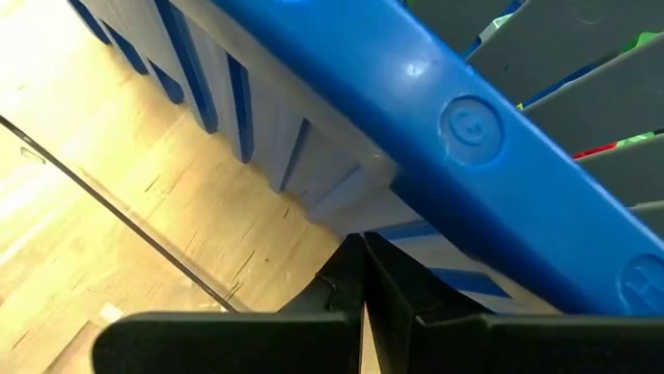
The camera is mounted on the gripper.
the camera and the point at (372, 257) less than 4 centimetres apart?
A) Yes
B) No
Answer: B
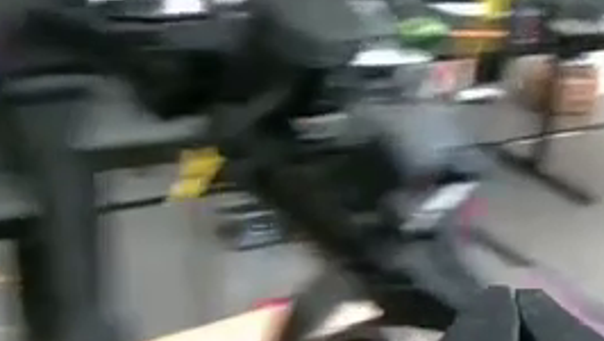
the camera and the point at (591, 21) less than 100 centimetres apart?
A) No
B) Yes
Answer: A
